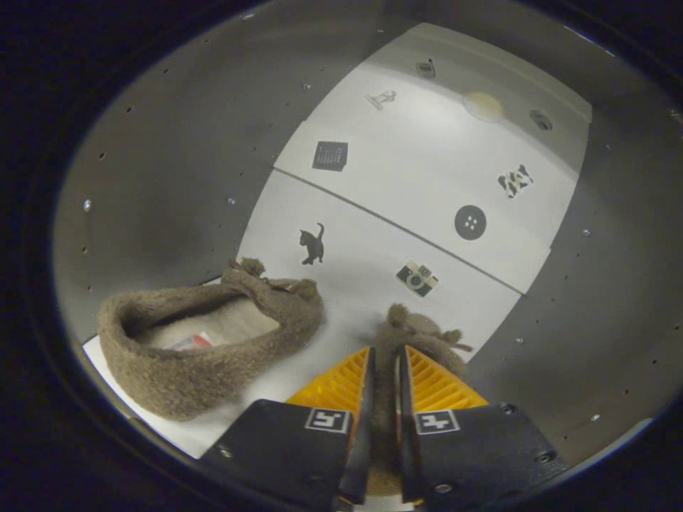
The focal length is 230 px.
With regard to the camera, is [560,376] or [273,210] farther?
[273,210]

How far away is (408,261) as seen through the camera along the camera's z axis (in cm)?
24.7

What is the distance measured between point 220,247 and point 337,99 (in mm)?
254

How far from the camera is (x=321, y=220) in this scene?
0.26 meters

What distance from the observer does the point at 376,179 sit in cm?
23.8

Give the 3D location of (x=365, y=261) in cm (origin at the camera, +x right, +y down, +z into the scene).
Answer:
(2.7, 0.7, 25.8)

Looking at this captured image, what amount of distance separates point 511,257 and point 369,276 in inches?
6.90

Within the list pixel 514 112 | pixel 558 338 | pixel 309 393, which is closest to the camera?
pixel 309 393

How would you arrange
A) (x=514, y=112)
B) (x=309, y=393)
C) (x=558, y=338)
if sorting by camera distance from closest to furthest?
(x=309, y=393) < (x=558, y=338) < (x=514, y=112)

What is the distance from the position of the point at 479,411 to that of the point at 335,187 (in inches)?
10.10

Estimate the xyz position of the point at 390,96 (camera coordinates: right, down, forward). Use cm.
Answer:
(4.7, -23.1, 21.4)

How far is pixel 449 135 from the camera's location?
0.690 ft

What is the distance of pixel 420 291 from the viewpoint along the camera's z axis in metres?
0.25

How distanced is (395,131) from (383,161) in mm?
49

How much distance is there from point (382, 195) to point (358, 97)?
0.16 m

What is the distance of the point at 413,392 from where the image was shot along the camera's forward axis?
88 mm

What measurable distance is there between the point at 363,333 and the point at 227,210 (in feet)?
0.76

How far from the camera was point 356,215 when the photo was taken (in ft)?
0.82

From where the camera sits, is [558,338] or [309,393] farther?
[558,338]

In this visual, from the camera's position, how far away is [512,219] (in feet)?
0.69

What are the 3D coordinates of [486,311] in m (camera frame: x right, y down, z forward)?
(0.177, 0.081, 0.235)

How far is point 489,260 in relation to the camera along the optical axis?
225 millimetres

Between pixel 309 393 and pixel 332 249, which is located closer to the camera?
pixel 309 393
